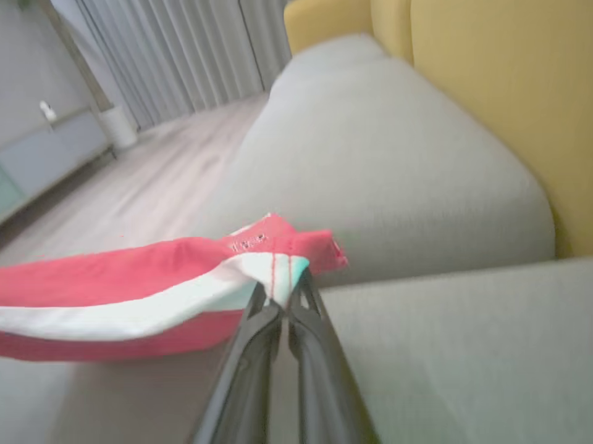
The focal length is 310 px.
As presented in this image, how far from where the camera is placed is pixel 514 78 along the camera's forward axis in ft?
1.691

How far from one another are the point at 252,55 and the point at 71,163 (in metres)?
2.117

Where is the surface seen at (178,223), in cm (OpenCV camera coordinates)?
(-54.5, 0.7, 138.0)

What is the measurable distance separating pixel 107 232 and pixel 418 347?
5.614ft

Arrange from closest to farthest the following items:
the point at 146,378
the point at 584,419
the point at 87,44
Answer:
1. the point at 584,419
2. the point at 146,378
3. the point at 87,44

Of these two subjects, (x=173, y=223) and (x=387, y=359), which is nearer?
(x=387, y=359)

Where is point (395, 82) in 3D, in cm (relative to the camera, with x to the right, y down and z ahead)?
(28.4, -40.3, 92.0)

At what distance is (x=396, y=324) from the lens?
0.798ft

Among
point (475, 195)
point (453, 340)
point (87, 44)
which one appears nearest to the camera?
point (453, 340)

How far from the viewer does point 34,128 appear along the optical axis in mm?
2124

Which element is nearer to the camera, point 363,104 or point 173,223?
point 363,104

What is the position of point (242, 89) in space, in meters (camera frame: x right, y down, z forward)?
(-0.622, -1.514, 3.576)

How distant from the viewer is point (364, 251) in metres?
0.440

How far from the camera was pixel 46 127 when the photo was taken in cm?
223.4

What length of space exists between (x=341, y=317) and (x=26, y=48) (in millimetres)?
3473

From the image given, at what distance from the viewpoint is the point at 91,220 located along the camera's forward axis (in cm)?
175.9

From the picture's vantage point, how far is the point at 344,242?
43.9 cm

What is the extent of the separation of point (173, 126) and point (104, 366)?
141.31 inches

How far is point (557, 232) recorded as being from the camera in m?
0.436

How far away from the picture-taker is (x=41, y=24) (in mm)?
2594

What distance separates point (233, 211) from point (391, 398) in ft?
1.351

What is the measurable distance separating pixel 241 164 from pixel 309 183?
245 millimetres

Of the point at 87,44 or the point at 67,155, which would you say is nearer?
the point at 67,155
